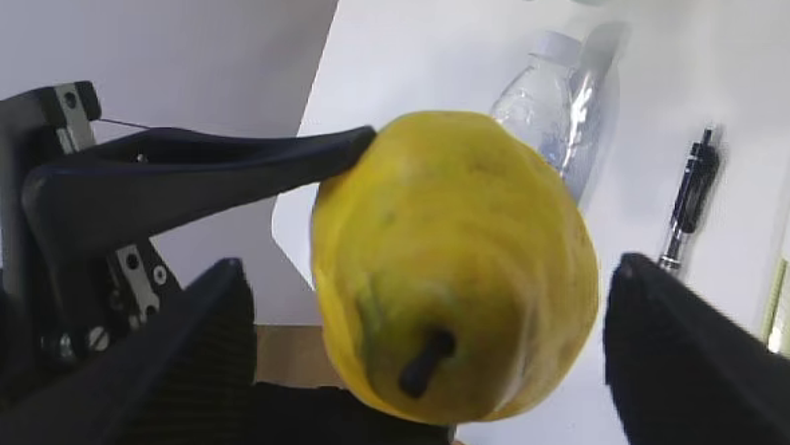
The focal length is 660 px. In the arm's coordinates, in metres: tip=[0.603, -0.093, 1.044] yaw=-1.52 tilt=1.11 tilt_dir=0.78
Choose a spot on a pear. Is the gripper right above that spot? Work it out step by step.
Pear: at (455, 258)
Going straight down, the gripper lands at: (424, 275)
Error right in the image ≈ 0.008 m
Error up in the image ≈ 0.003 m
Image right, in the arm's axes = (cos(yaw), sin(yaw)) = (cos(-1.52), sin(-1.52)) = (0.051, -0.999)
Image up, in the arm's axes = (-sin(yaw), cos(yaw)) = (0.999, 0.051)
Move = error right × image right + error up × image up = 0.008 × (0.051, -0.999) + 0.003 × (0.999, 0.051) = (0.003, -0.008) m
New position = tip + move = (0.603, -0.093) + (0.003, -0.008) = (0.606, -0.101) m
Distance to move = √(0.003² + (-0.008)²) = 0.009 m
Lined up (within 0.02 m)? 0.009 < 0.02, so yes
